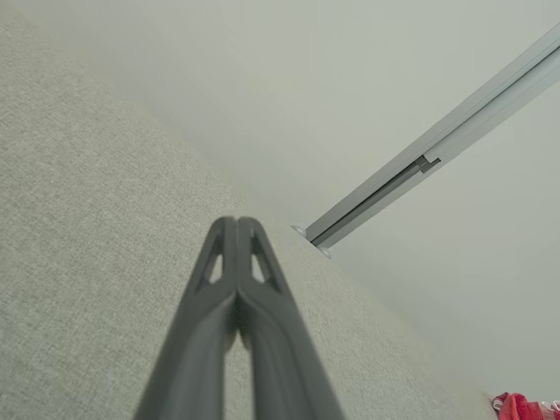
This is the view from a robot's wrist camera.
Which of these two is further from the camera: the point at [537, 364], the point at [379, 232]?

point at [537, 364]

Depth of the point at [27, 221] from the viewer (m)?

0.208

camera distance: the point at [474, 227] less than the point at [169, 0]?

No.

